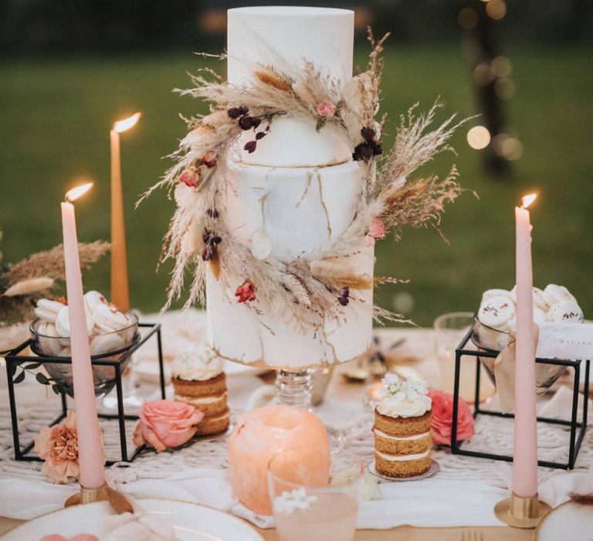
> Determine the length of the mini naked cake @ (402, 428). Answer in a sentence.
The longest visible dimension of the mini naked cake @ (402, 428) is 0.10 m.
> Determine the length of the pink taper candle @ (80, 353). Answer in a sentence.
The longest visible dimension of the pink taper candle @ (80, 353) is 0.30 m.
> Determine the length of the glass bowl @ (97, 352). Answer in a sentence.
The longest visible dimension of the glass bowl @ (97, 352) is 0.12 m.
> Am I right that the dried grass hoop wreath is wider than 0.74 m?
No
